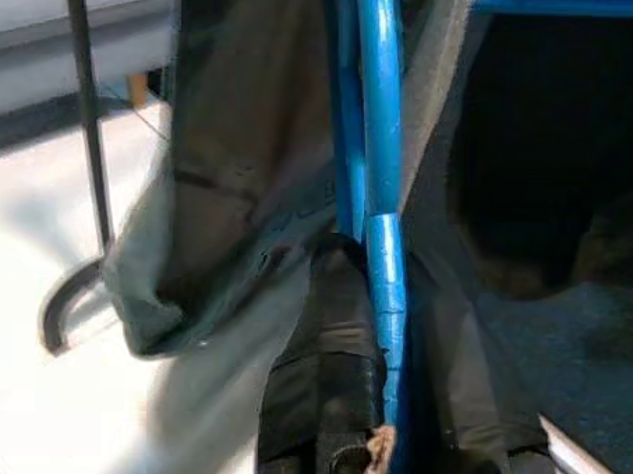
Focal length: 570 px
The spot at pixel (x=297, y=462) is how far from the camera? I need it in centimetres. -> Around 6.1cm.
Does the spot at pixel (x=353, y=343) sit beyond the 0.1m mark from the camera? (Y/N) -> N
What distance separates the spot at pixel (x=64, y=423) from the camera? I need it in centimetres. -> Looks like 77.7cm.
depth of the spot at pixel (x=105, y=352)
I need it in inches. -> 33.5in.
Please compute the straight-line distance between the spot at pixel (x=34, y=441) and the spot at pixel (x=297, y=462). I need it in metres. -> Looks like 0.824m.
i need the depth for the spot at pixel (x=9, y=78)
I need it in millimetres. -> I'd say 845mm.
